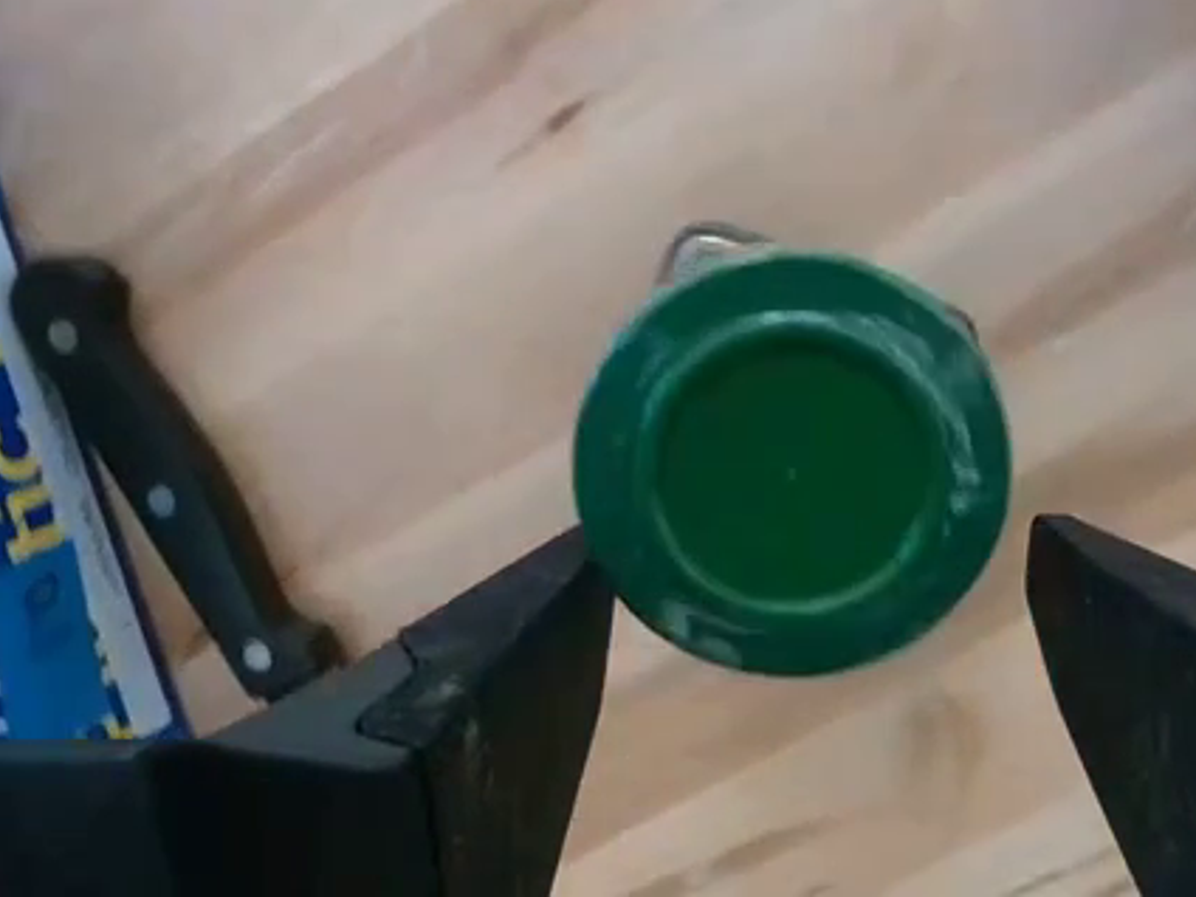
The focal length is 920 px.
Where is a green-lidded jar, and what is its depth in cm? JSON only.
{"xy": [791, 432], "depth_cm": 8.8}
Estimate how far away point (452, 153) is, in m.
0.190
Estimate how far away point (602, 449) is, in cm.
8.9
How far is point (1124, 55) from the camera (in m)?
0.184
